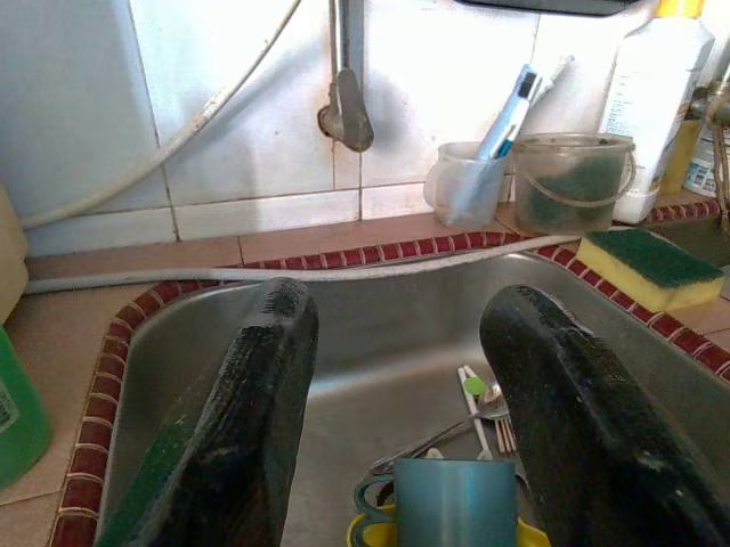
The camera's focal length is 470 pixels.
lens-to-cup @ 445,519 distance - 0.278 meters
the sponge @ 649,266 depth value - 0.379 meters
measured depth of pixel 299,207 - 0.475 meters
pixel 102,72 z distance from camera - 0.363 meters
